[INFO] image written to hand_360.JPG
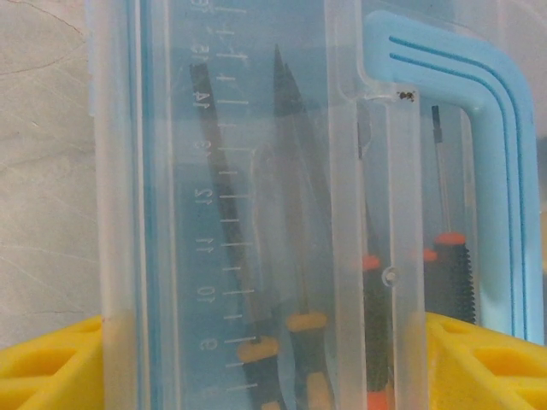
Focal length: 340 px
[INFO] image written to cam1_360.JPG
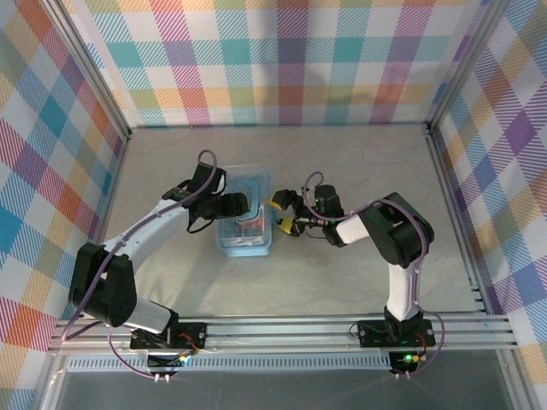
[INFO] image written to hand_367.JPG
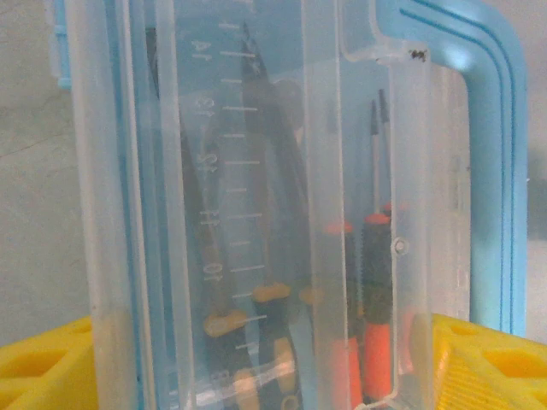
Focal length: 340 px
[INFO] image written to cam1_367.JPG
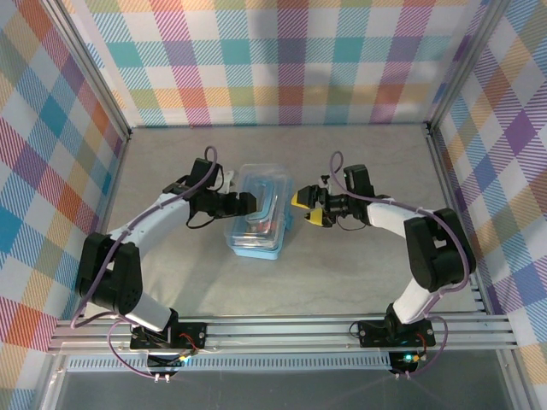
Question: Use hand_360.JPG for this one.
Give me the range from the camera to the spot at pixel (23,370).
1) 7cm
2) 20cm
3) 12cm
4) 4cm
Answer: 1

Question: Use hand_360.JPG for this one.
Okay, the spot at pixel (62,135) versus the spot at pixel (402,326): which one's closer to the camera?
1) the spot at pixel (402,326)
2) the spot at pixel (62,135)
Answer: 1

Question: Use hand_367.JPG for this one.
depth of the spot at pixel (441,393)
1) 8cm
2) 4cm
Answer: 1

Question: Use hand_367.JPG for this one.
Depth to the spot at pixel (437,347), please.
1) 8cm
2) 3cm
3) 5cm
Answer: 1

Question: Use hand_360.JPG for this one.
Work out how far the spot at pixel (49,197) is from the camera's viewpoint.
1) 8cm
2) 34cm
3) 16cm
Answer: 3

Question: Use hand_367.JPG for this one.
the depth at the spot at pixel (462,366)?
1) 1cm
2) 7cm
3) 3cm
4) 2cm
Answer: 2

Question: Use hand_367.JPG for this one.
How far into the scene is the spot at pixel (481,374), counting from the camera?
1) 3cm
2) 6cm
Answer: 2

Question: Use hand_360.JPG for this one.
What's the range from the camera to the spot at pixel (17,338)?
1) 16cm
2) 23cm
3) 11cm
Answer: 1

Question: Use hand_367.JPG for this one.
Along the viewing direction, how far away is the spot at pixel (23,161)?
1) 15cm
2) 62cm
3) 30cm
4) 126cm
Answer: 1

